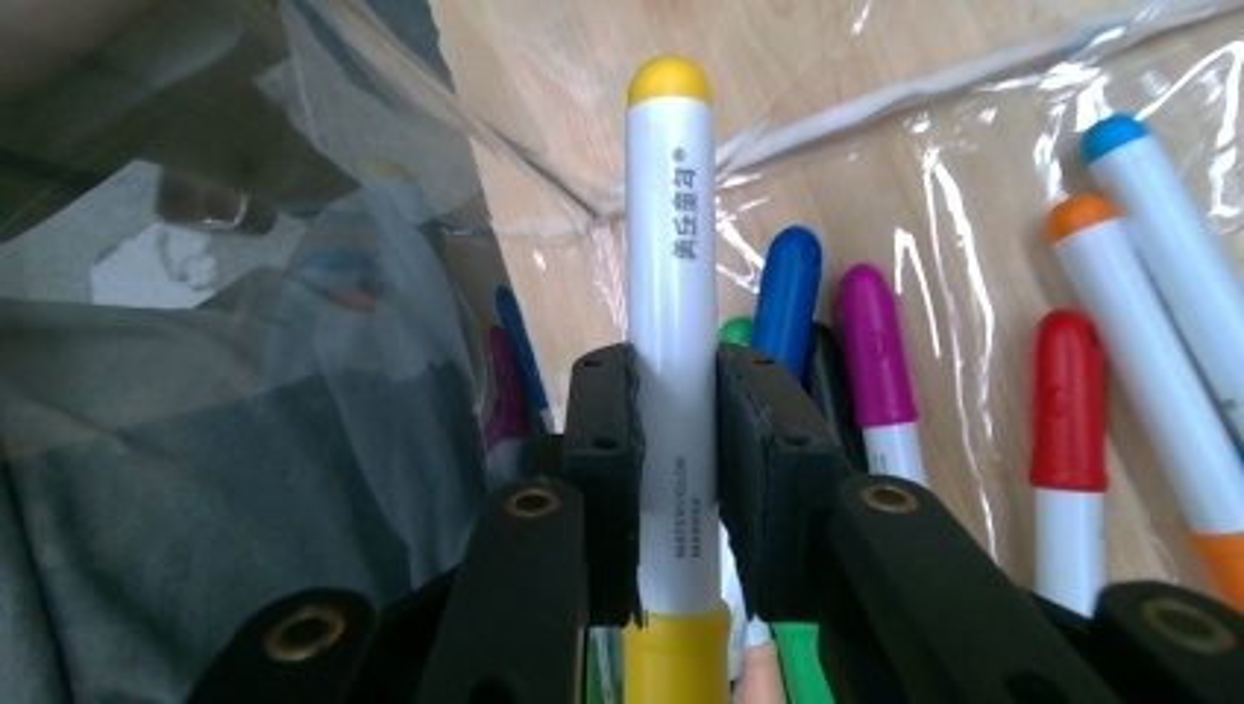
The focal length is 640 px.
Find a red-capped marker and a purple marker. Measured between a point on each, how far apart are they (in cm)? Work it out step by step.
Red-capped marker: at (1069, 482), depth: about 16.0 cm
Purple marker: at (887, 415), depth: about 17.5 cm
Difference in the image plane: about 4.3 cm
Depth difference = 17.5 - 16.0 = 1.5 cm
Straight-line distance = sqrt(difference in the image plane^2 + depth difference^2) = sqrt(4.3^2 + 1.5^2) = 4.6 cm
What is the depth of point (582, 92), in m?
0.236
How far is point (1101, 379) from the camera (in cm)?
16.3
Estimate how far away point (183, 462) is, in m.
0.248
